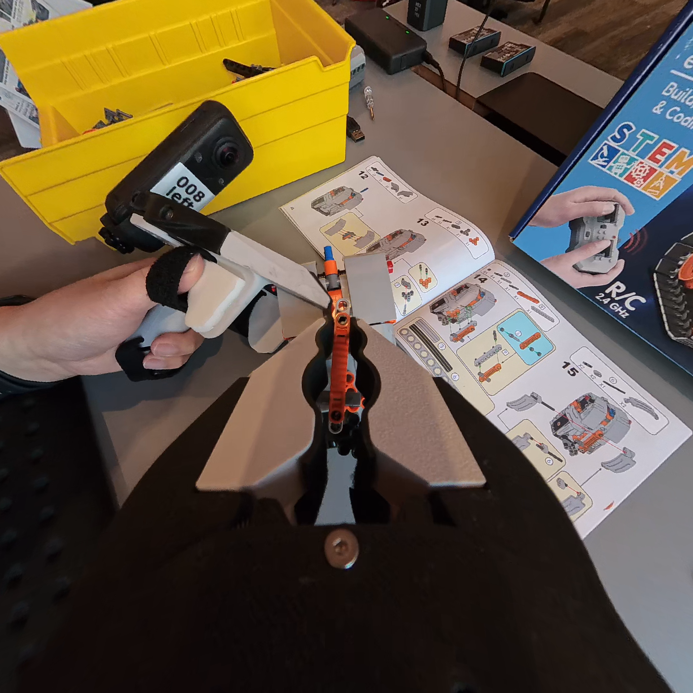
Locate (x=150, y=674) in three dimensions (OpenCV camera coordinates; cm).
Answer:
(-2.6, 4.3, 3.8)

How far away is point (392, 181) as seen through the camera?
1.024ft

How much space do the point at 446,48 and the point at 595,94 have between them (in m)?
0.21

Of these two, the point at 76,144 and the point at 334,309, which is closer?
the point at 334,309

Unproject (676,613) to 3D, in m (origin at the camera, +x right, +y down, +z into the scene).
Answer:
(0.187, 0.151, 0.165)

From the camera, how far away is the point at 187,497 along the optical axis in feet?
0.20

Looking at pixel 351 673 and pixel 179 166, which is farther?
pixel 179 166

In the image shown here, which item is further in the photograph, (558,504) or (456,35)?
(456,35)

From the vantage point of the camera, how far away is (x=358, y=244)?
27.7cm

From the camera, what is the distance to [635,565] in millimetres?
174

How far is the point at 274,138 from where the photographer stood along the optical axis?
269mm

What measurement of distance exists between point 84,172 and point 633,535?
46.0cm

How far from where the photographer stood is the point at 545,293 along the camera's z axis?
250 mm

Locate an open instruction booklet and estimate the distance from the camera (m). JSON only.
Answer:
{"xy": [525, 375], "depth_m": 0.220}

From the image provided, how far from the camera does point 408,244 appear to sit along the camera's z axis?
26.4 centimetres

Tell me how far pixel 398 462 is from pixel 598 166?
24.3 centimetres

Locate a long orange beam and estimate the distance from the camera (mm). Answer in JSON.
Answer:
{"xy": [340, 371], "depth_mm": 140}

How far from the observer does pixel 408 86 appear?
380mm

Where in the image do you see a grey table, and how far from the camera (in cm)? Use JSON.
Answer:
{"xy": [431, 142], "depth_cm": 33.5}

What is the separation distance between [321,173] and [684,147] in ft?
0.93

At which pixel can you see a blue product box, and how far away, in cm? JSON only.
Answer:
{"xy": [618, 206], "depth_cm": 19.0}

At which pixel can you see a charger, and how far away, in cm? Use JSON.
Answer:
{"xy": [386, 41], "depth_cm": 38.8}

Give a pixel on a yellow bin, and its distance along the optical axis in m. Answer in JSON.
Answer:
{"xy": [185, 109], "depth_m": 0.220}
